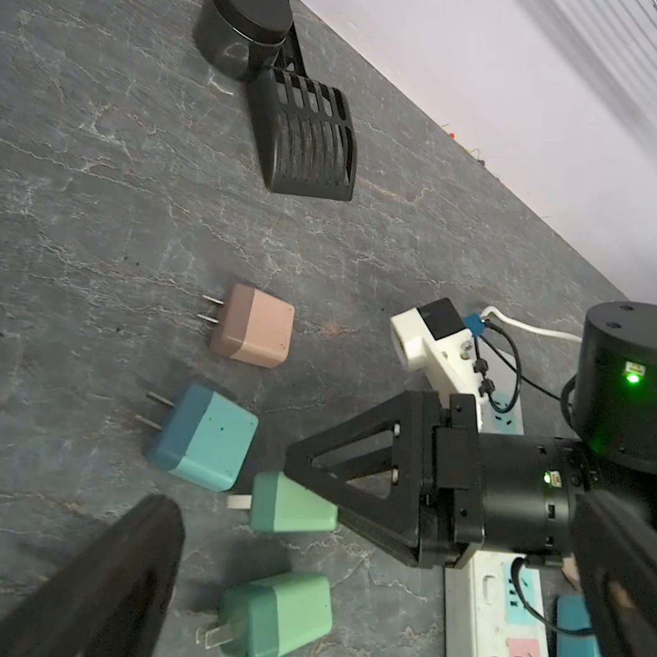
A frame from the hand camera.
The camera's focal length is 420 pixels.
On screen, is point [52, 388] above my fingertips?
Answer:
Yes.
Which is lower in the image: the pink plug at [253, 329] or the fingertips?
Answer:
In the image, the fingertips appear lower than the pink plug at [253, 329].
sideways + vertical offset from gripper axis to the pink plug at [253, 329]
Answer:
Move 7.2 cm left and 5.7 cm down.
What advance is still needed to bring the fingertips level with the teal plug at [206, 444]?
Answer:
10.0 cm more.
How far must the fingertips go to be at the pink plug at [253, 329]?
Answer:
roughly 18.4 cm
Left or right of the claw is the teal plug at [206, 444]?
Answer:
That's left.
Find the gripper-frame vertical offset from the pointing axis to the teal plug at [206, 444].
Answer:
Move the gripper 8.6 cm down.
